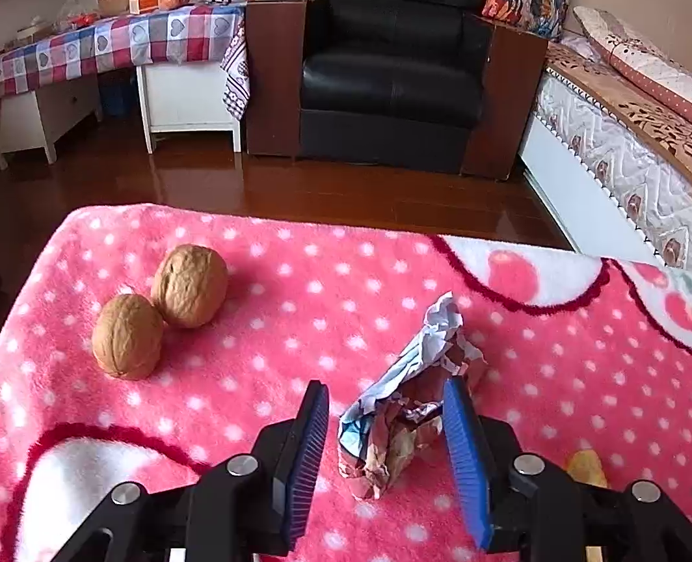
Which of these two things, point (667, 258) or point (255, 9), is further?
point (255, 9)

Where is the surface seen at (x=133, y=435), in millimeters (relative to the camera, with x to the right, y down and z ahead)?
(-84, 59, 133)

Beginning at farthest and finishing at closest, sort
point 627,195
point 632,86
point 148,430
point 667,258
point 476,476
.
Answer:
1. point 632,86
2. point 627,195
3. point 667,258
4. point 148,430
5. point 476,476

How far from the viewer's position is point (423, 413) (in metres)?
0.13

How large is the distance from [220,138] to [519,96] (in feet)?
3.51

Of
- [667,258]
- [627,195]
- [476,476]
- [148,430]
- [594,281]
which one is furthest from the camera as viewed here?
[627,195]

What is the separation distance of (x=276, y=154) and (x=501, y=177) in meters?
0.77

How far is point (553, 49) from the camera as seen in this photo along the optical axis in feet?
3.67

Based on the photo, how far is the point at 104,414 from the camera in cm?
13.6

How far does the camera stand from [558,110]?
0.96 m

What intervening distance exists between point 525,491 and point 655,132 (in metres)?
0.84

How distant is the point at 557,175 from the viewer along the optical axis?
1005 millimetres

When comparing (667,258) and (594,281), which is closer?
(594,281)

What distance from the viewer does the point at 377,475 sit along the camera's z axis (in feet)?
0.39

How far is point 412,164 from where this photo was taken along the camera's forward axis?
1.25 metres

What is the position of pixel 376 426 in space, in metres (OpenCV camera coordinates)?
(0.010, 0.048, 0.127)

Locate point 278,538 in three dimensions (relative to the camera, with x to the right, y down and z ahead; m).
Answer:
(-0.014, 0.048, 0.063)

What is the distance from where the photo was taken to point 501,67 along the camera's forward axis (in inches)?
39.72

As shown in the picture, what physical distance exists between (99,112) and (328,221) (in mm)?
1417

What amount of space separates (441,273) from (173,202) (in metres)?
1.10

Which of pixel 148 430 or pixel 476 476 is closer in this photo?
pixel 476 476

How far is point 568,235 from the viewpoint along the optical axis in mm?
961

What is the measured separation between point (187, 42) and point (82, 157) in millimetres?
688
